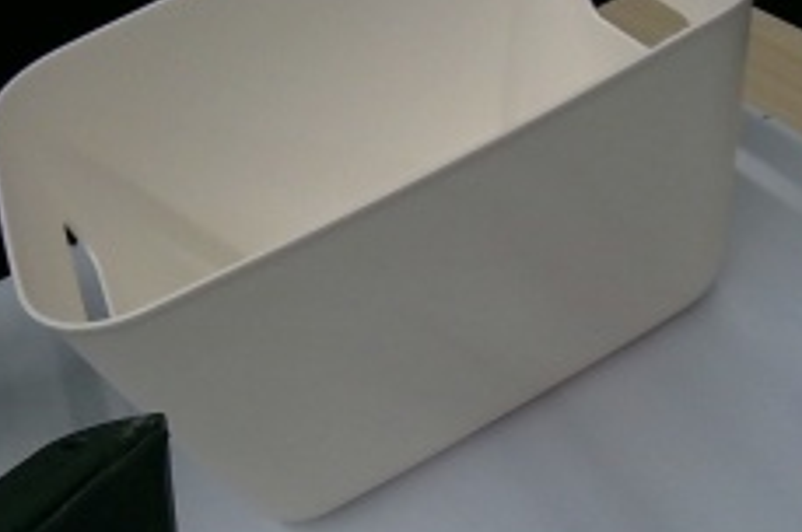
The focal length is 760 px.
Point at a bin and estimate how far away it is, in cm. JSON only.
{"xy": [393, 225], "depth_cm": 22.4}
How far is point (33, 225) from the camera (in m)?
0.267
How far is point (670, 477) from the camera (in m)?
0.307
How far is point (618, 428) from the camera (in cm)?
32.5
